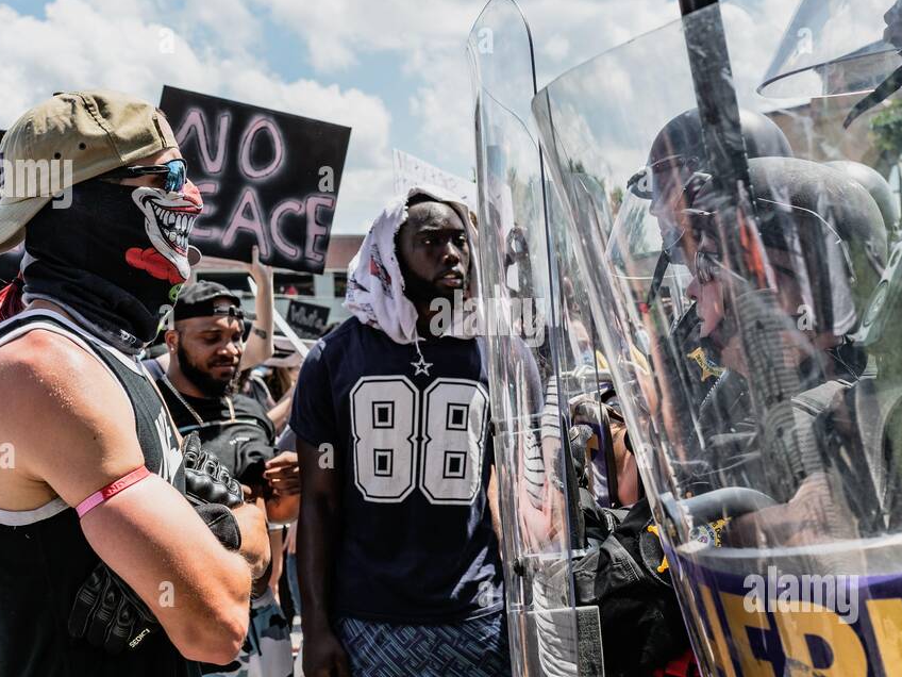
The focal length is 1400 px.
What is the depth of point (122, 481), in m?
1.513
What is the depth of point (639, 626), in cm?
187.9
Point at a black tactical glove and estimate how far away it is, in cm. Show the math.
Pixel: (212, 493)
Edge pixels: (188, 436), (236, 549)
Span in the image = √((236 − 188)² + (549 − 436)²) = 123 px
Physical span ≈ 15.2 cm
Depth = focal length × physical span ÷ span in the image = 1400 × 15.2 ÷ 123 = 173.0 cm
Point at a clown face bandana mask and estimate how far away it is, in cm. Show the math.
Pixel: (113, 257)
Edge pixels: (26, 290), (202, 211)
Span in the image = √((202 − 26)² + (290 − 211)²) = 193 px
Physical span ≈ 23.4 cm
Depth = focal length × physical span ÷ span in the image = 1400 × 23.4 ÷ 193 = 169.7 cm
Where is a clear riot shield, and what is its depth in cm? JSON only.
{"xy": [534, 411], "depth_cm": 148.1}
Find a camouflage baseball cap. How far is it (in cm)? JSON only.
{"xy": [63, 157], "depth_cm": 166.8}
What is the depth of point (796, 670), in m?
1.145
